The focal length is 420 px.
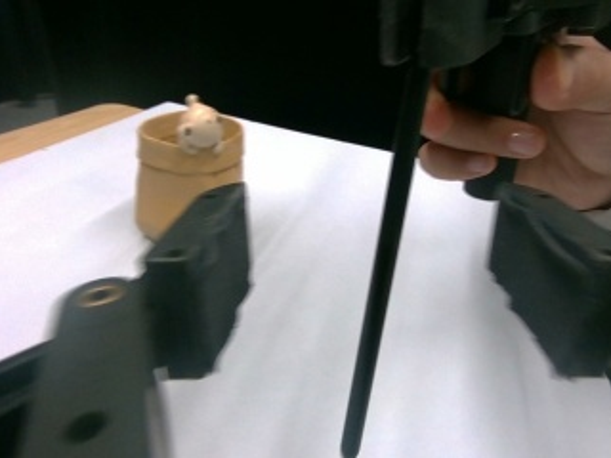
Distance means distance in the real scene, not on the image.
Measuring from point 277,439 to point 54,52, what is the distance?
150.3cm

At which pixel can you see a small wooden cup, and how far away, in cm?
[188, 166], 28.0 cm

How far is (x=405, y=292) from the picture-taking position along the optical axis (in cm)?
29.4

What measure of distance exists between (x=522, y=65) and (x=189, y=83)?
1041 millimetres

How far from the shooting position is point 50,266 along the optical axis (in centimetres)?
28.5

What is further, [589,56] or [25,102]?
[25,102]

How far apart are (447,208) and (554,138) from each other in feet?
0.713

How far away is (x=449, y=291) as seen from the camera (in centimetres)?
30.0

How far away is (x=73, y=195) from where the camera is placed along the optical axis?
0.363m

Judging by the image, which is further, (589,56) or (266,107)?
(266,107)

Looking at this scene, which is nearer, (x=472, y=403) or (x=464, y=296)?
(x=472, y=403)

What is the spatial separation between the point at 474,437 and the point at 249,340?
13.2 centimetres

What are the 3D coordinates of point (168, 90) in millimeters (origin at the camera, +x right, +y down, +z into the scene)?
(-360, -369, 1138)

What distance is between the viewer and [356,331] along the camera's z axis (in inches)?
10.14

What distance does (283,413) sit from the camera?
0.679 ft

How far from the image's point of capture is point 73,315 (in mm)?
74

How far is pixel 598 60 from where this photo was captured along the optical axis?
147 mm

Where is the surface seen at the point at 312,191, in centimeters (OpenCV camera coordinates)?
(0.8, -3.7, 41.1)
